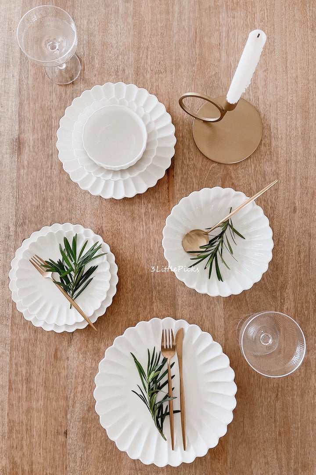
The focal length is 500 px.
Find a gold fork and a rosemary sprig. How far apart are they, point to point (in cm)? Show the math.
Gold fork: at (168, 355), depth ≈ 88.3 cm
Rosemary sprig: at (153, 387), depth ≈ 87.7 cm
Gap across the image ≈ 6.3 cm
Depth gap = 88.3 − 87.7 = 0.6 cm
Total distance = √(gap across the image² + depth gap²) = √(6.3² + 0.6²) = 6.3 cm
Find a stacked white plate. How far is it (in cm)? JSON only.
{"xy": [123, 176], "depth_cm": 89.3}
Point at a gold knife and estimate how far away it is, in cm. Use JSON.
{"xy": [181, 382], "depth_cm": 88.2}
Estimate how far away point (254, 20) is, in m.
0.962
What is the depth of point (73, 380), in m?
0.915
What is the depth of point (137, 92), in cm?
92.6
